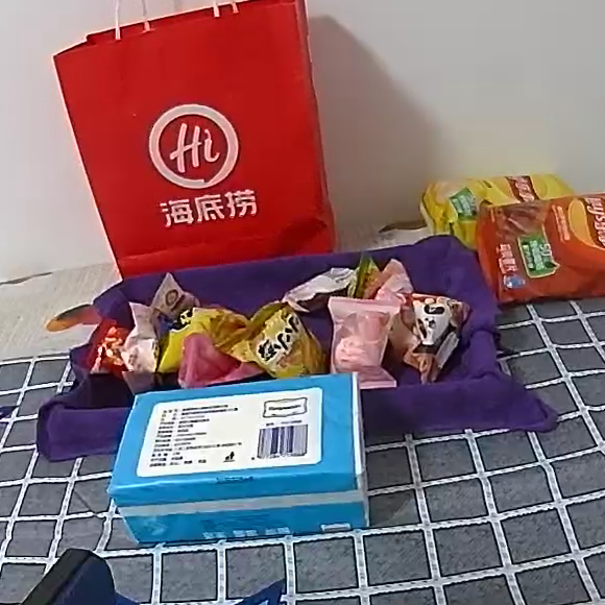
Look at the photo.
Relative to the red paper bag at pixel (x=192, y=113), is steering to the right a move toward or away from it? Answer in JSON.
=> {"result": "away from"}
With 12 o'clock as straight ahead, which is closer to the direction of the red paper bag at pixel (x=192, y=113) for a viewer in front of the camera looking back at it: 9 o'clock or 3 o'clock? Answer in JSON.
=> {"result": "3 o'clock"}
